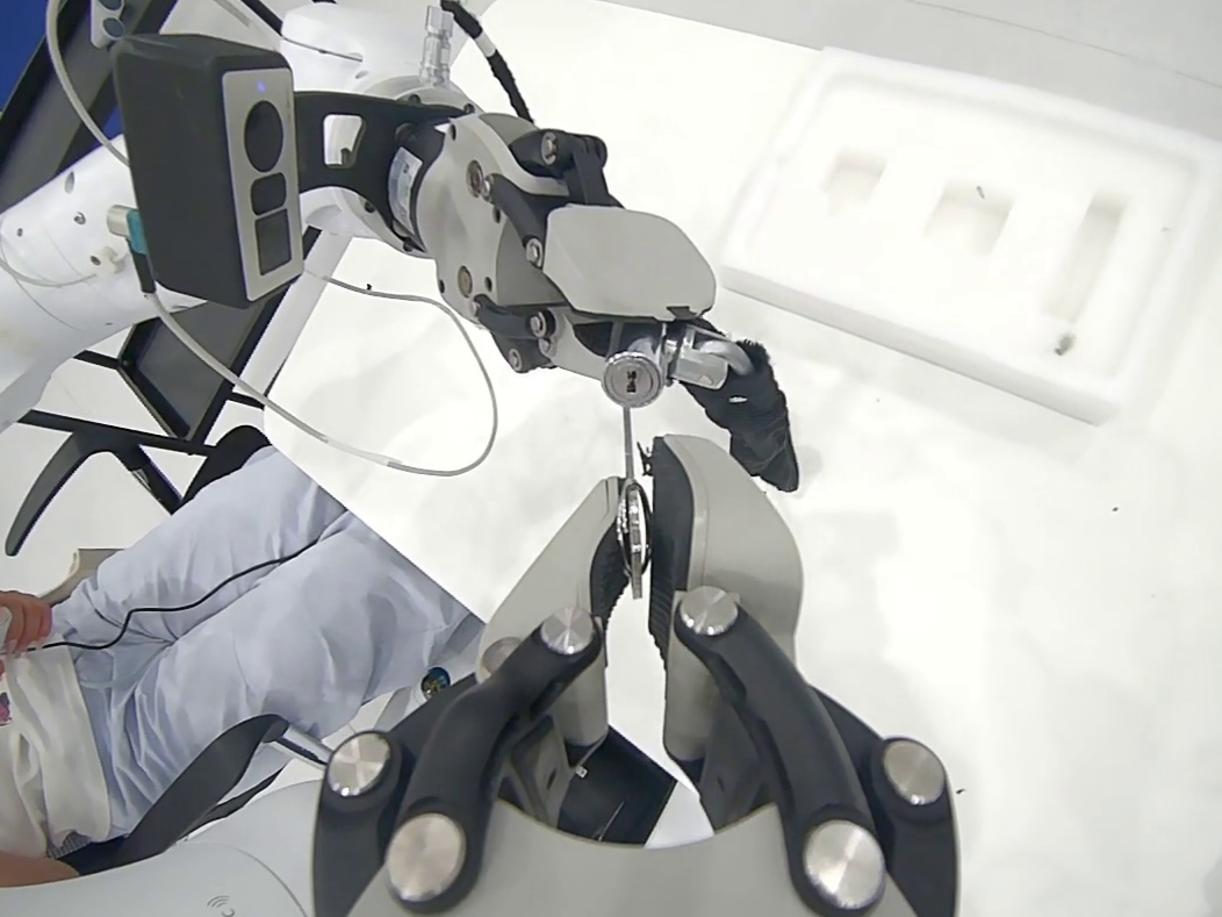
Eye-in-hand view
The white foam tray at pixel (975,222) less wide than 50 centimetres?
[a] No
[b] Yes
[b] Yes
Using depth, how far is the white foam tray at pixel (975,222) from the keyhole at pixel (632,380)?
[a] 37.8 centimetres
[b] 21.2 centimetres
[a] 37.8 centimetres
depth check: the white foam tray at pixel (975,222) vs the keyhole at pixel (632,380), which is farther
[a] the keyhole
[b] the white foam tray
[b] the white foam tray
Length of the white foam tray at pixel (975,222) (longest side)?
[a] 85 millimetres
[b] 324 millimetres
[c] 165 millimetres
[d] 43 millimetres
[b] 324 millimetres
